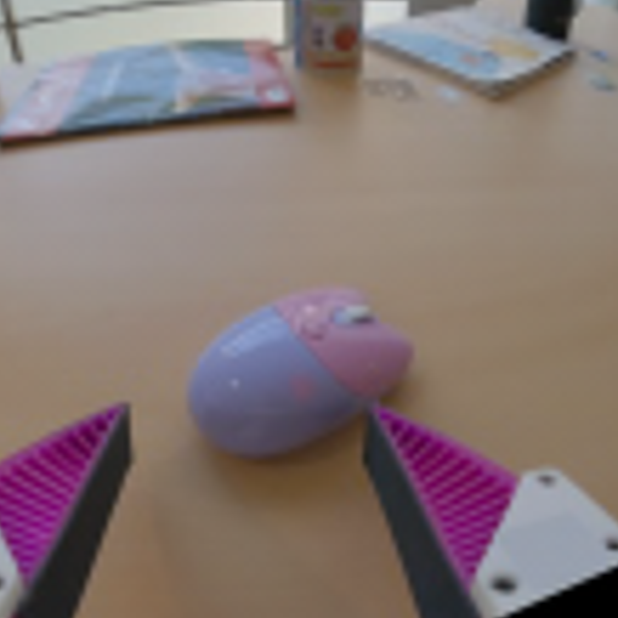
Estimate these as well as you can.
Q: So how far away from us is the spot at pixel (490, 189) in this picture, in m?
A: It's about 0.340m away.
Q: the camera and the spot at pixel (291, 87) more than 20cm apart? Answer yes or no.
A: yes
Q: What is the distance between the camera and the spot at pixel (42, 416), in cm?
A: Approximately 20.9cm.
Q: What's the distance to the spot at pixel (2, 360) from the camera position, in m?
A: Estimated at 0.227m.
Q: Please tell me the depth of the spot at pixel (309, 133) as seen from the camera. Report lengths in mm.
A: Somewhere near 382mm.
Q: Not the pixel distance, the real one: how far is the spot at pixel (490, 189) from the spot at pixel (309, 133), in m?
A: Looks like 0.151m.
